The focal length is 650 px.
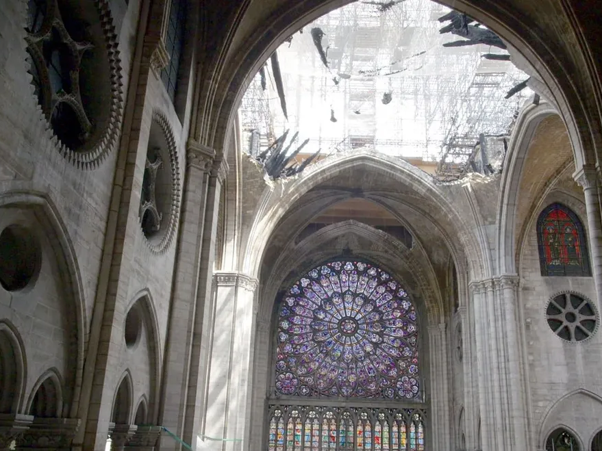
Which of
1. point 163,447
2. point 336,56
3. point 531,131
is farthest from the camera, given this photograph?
point 336,56

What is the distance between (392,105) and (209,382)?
14594 millimetres

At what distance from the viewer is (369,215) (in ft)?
85.5

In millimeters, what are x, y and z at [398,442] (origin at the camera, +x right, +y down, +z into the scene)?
(3814, 8505, 25131)

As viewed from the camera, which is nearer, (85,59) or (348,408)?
(85,59)

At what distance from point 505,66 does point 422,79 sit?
386 cm

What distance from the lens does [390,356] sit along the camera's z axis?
87.3ft

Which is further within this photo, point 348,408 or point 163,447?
point 348,408

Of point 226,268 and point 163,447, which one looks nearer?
point 163,447

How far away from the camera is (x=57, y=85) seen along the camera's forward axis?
24.0 ft

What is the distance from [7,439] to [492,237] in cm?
1556

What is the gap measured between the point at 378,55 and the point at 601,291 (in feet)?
51.9

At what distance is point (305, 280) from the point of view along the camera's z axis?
27.8m

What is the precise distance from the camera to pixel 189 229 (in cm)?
1061

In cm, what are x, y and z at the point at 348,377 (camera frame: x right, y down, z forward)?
(193, 618, 2617)

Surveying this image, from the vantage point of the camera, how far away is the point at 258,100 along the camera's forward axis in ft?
72.1

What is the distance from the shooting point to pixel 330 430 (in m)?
25.3

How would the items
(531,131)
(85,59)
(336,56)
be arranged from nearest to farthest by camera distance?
(85,59) → (531,131) → (336,56)

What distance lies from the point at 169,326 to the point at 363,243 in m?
17.8

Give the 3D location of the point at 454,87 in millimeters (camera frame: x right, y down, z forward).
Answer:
(5539, -4968, 23065)

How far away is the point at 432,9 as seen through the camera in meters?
22.2

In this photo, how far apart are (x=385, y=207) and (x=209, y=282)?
13.2 metres

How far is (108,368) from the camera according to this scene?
288 inches
